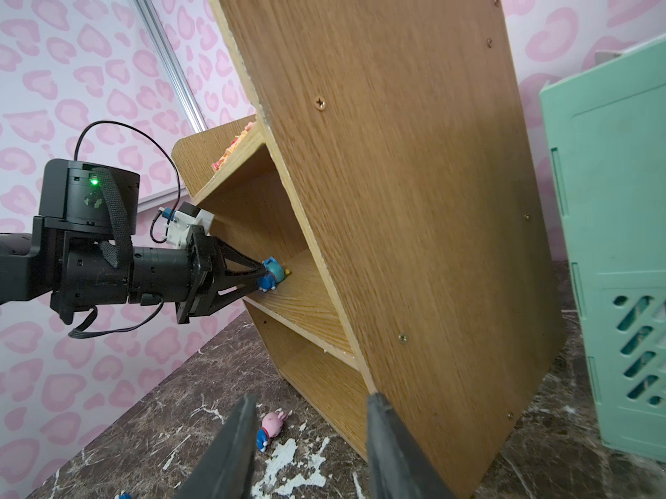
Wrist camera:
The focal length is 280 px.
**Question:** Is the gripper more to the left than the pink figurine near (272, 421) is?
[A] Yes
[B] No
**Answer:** B

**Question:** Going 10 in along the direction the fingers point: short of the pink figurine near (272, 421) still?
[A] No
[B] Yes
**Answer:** A

